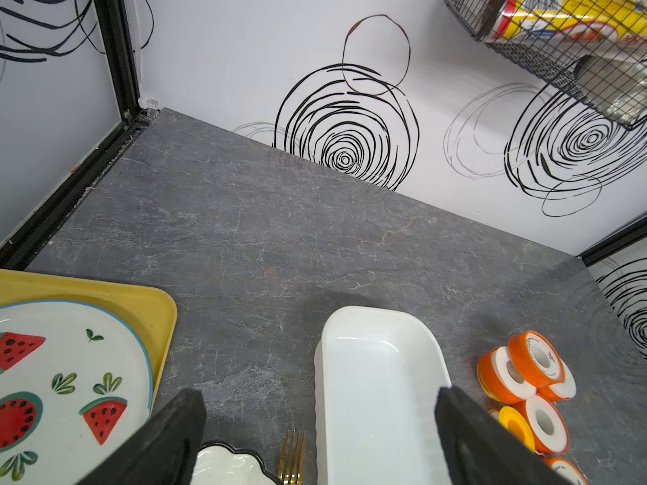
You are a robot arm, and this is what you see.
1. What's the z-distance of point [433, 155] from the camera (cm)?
60.8 centimeters or so.
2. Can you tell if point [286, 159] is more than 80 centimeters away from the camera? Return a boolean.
False
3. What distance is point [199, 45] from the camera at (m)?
Roughly 0.476 meters from the viewpoint.
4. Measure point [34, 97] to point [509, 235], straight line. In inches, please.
Roughly 36.9 inches in a straight line.
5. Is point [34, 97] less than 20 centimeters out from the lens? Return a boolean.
False
